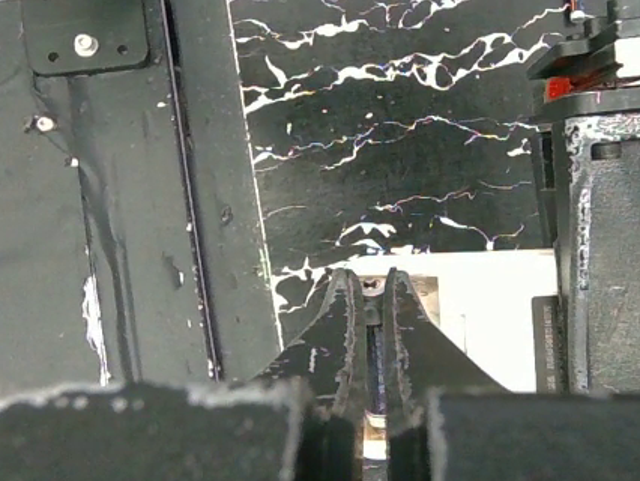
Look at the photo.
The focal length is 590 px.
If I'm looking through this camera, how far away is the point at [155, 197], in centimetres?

Its depth is about 37.7 cm.

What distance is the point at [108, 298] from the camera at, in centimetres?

The point at [108, 298] sits about 37.1 cm away.

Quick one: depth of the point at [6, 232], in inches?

14.4 in, roughly.

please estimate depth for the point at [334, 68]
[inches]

Close to 15.5 in.

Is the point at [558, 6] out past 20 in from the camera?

no

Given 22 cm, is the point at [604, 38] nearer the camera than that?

yes

